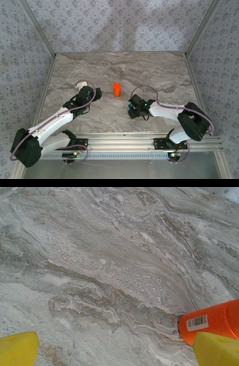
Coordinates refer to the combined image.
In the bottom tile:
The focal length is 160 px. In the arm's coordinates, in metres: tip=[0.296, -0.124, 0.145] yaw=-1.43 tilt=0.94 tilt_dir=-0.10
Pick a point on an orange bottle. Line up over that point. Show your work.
Orange bottle: at (211, 320)
Where the gripper would land: (86, 350)
Gap right in the image: about 0.146 m
Gap up in the image: about 0.034 m
Image right, in the arm's axes = (cos(yaw), sin(yaw)) = (cos(-1.43), sin(-1.43)) = (0.140, -0.990)
Image up, in the arm's axes = (-sin(yaw), cos(yaw)) = (0.990, 0.140)
Move = gap right * image right + gap up * image up = 0.146 * (0.140, -0.990) + 0.034 * (0.990, 0.140) = (0.054, -0.140) m
Target = tip + move = (0.296, -0.124) + (0.054, -0.140) = (0.350, -0.264) m
Length of the move = sqrt(0.054^2 + (-0.140)^2) = 0.150 m
Lined up already (within 0.02 m)? 0.150 >= 0.02, so no
